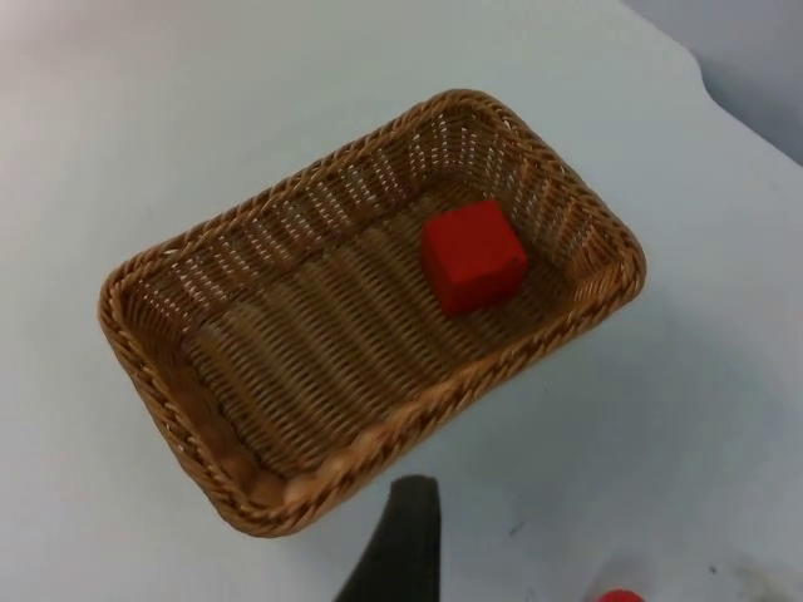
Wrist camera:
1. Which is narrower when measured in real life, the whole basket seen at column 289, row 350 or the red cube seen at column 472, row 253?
The red cube
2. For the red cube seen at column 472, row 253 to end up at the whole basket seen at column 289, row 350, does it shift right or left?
Left
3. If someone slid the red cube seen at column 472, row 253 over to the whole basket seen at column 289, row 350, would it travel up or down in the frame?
Down
